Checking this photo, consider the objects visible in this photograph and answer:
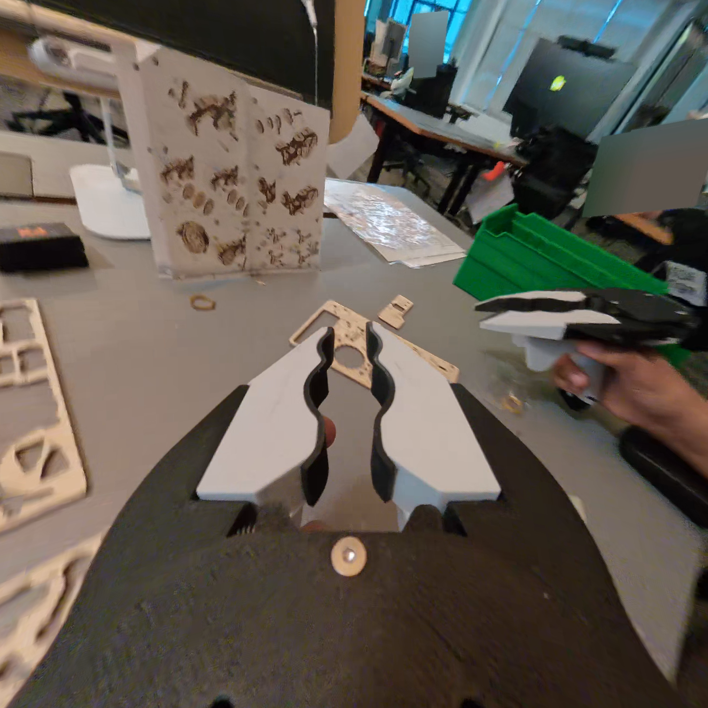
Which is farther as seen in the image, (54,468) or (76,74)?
(76,74)

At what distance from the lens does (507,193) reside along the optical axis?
272.0 centimetres

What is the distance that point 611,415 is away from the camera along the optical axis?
0.367m

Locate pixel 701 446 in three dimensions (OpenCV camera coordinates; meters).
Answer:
(0.319, 0.085, 0.273)

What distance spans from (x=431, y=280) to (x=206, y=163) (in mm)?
324

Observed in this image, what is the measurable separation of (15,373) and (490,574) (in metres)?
0.278

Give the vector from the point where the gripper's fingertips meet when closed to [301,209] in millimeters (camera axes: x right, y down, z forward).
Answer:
(-59, -148, 180)

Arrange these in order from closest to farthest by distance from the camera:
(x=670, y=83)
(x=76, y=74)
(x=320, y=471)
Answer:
(x=320, y=471)
(x=76, y=74)
(x=670, y=83)

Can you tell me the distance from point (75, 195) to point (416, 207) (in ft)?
1.946

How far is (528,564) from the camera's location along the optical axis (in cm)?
5.3

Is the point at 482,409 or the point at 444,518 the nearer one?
the point at 444,518

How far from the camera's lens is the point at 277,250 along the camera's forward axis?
33.7 cm

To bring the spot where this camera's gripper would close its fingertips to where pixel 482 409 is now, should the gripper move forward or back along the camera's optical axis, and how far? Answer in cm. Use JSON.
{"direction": "back", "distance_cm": 6.8}

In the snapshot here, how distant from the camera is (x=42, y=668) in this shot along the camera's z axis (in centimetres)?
4.2

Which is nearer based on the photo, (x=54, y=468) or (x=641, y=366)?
(x=54, y=468)

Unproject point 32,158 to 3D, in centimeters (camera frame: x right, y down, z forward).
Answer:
(-38.0, -23.0, 35.1)

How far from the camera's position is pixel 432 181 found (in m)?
3.770

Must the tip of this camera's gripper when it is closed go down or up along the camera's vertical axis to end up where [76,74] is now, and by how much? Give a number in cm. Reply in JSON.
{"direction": "up", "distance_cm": 18.2}

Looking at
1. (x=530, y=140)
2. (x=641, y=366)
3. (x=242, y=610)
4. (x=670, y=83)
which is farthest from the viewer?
(x=530, y=140)

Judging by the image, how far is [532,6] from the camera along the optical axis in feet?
16.275

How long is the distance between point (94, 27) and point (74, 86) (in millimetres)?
41

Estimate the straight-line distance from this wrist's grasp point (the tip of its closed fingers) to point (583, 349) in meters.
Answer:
0.231

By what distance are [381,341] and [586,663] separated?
0.304ft

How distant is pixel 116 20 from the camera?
0.693 ft

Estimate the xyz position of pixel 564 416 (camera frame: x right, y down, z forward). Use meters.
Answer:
(0.238, 0.070, 0.335)

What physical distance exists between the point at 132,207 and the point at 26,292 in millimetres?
163

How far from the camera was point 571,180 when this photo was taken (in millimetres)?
2637
